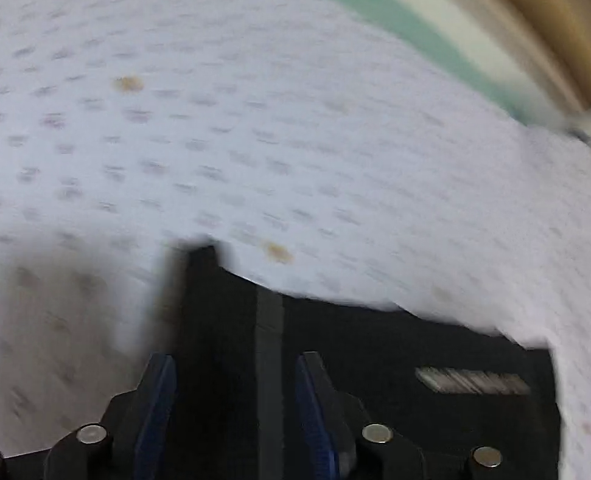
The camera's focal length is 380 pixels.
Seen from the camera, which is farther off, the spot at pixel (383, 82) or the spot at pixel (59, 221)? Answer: the spot at pixel (383, 82)
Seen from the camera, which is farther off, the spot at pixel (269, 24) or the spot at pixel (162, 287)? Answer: the spot at pixel (269, 24)
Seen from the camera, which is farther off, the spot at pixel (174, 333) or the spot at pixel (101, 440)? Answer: the spot at pixel (174, 333)
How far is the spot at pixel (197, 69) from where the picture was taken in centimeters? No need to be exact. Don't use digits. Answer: thirty-five centimetres
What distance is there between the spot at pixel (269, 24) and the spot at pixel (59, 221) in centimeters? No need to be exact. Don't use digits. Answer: thirty-six centimetres
